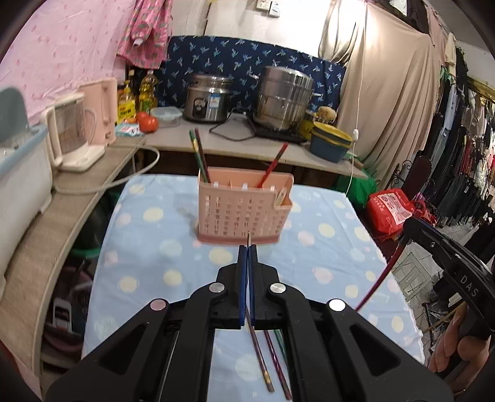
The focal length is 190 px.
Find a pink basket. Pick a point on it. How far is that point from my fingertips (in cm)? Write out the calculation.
Where the fingertips would meet: at (247, 250), depth ≈ 13.1 cm
Pink basket: at (234, 208), depth ≈ 34.3 cm
Ahead = object depth - fingertip depth = 34.3 - 13.1 = 21.2 cm
Right of the fingertips ≈ -2.3 cm
Down from the fingertips ≈ -2.1 cm
Total distance = sqrt(ahead^2 + right^2 + down^2) = sqrt(21.2^2 + (-2.3)^2 + (-2.1)^2) = 21.4 cm
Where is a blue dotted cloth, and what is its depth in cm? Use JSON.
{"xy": [152, 256], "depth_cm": 33.6}
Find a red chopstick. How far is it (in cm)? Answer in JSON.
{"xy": [274, 164], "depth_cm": 36.6}
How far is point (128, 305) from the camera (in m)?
0.243
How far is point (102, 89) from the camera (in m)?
0.397
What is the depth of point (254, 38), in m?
0.924
